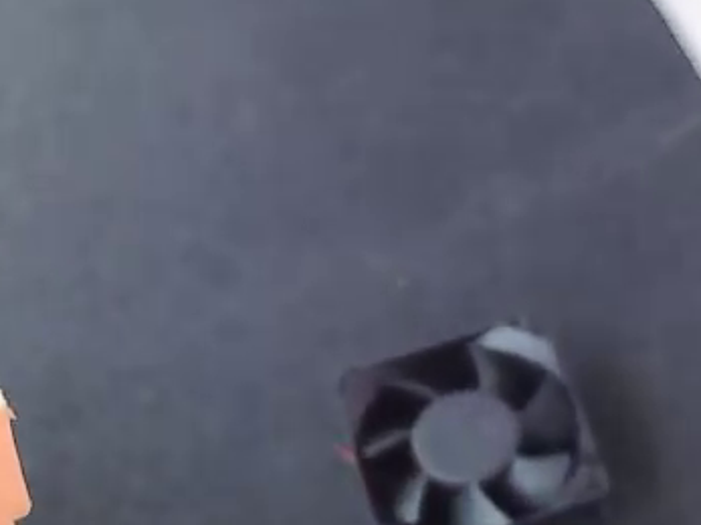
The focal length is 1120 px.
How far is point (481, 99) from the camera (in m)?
0.601
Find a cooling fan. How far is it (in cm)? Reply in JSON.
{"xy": [471, 435], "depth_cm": 44.2}
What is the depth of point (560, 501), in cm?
41.8
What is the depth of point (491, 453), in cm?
43.6
